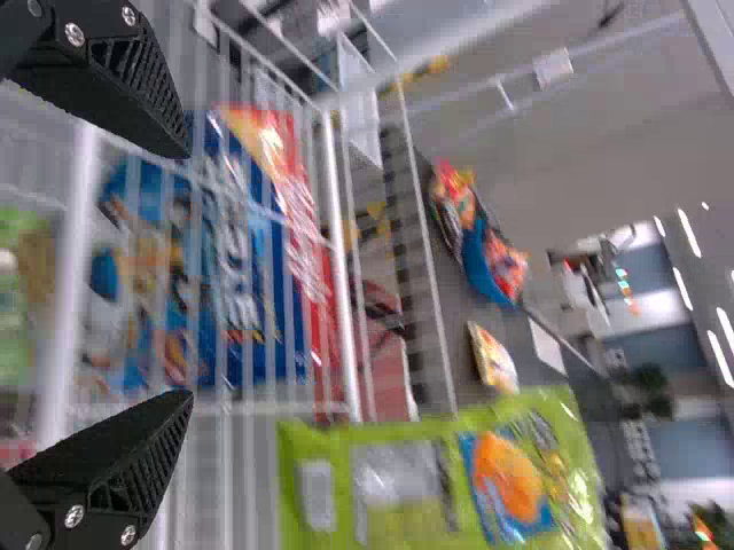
> Depth to the spot at pixel (685, 139), please.
Roughly 58.3 in
> What is the depth value of the spot at pixel (676, 89)?
Roughly 53.7 in
> From this vantage point, how far off is the spot at pixel (23, 324)?
Roughly 17.3 in
> What margin of depth does the spot at pixel (538, 92) have over the spot at pixel (572, 442)?
Roughly 48.4 in
